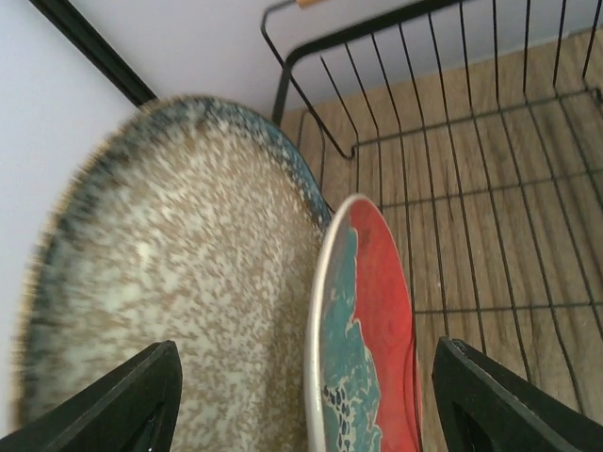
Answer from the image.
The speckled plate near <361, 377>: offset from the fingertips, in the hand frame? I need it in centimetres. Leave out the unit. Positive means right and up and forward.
[3.4, -10.6, 9.5]
